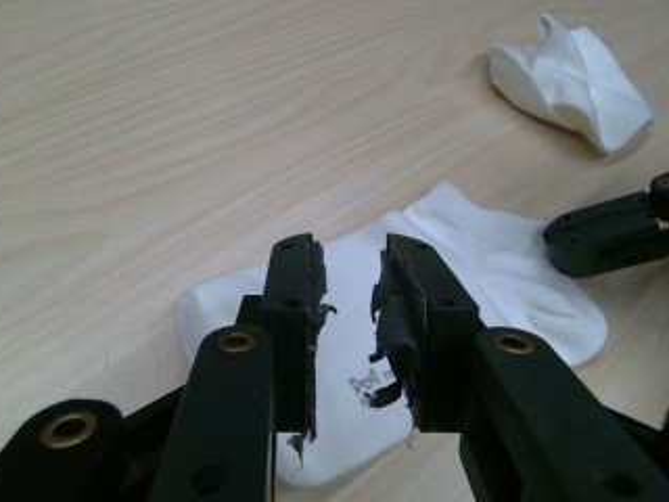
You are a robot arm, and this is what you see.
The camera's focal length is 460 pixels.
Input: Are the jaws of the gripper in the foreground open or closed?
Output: Open
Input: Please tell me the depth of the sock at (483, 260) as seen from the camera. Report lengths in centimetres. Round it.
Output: 21
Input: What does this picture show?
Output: A black robot gripper with worn, torn padding is held over a white sock on a light wood-grain surface, with another crumpled white fabric item behind it and part of a second black gripper at the right.
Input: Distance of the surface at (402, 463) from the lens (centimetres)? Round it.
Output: 15
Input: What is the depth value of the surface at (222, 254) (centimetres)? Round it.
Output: 18
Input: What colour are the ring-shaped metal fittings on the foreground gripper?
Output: Brass or gold
